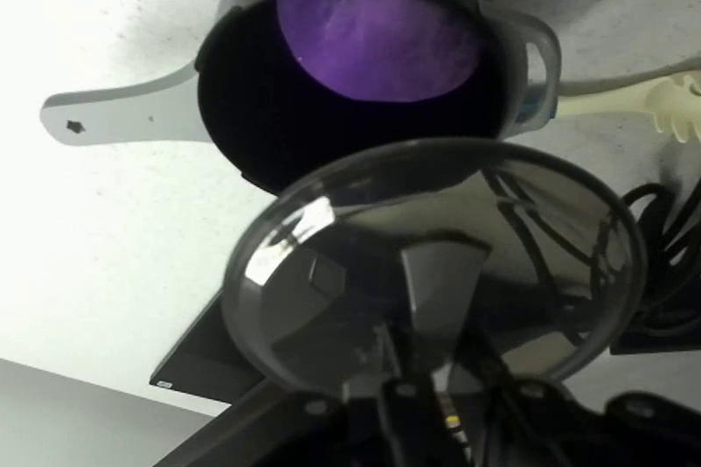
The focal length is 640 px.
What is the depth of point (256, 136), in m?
0.27
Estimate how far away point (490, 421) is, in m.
0.13
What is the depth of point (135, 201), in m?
0.43
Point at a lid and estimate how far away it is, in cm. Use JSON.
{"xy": [446, 239], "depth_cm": 14.7}
